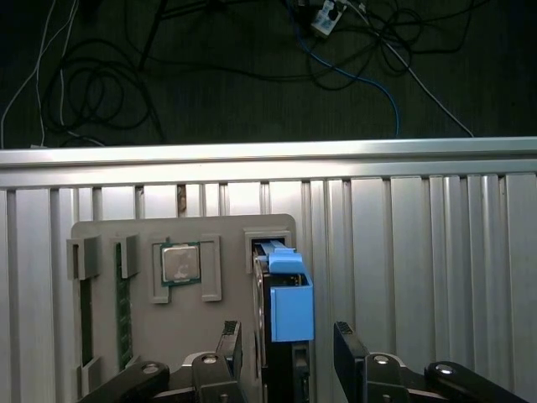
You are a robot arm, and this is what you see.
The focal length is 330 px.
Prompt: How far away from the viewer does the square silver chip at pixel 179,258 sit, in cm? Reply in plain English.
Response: Relative to the camera, the square silver chip at pixel 179,258 sits at a depth of 29.6 cm.

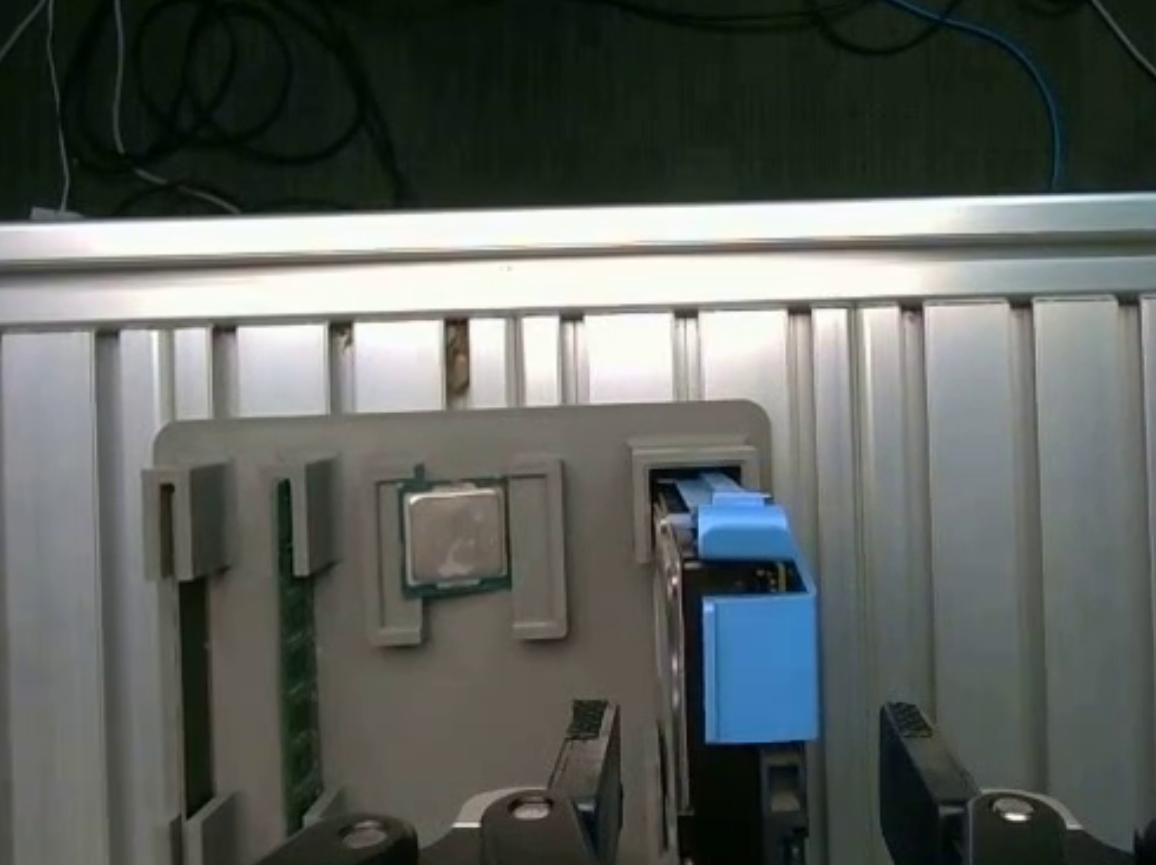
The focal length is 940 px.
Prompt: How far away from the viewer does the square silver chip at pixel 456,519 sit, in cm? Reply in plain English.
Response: Relative to the camera, the square silver chip at pixel 456,519 sits at a depth of 30.3 cm.

